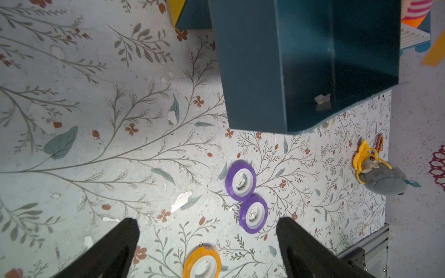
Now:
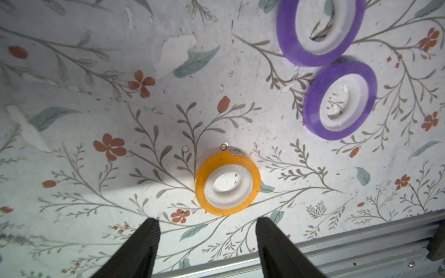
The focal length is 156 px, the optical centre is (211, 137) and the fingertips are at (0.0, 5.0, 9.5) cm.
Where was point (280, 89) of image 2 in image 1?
[228, 210]
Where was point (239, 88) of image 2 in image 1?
[209, 211]
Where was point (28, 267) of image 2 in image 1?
out of view
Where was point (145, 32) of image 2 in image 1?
[170, 192]
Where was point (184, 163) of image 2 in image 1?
[178, 258]
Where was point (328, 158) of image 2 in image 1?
[254, 242]
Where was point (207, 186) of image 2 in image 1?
[191, 273]
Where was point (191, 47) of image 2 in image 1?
[189, 196]
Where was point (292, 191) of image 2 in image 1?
[237, 267]
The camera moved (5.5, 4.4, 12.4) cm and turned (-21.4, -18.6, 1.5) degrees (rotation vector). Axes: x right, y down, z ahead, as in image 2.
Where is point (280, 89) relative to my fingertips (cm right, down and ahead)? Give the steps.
In image 1: (228, 210)
Lens distortion: small, but non-square pixels can throw off triangulation
Depth by eye ≈ 11.3 cm
Right of the camera ≈ 5.0 cm
Down from the camera ≈ -3.3 cm
Offset = (right, down, depth) - fingertips = (5.0, -3.3, 11.3) - (0.0, 5.0, 9.5) = (5.0, -8.3, 1.8) cm
Between the fingers? no
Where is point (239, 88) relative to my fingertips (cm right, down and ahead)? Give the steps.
In image 1: (209, 211)
Lens distortion: small, but non-square pixels can throw off triangulation
Depth by eye ≈ 10.8 cm
Right of the camera ≈ 1.9 cm
Down from the camera ≈ -3.2 cm
Offset = (right, down, depth) - fingertips = (1.9, -3.2, 10.8) - (0.0, 5.0, 9.5) = (1.9, -8.2, 1.3) cm
Between the fingers? no
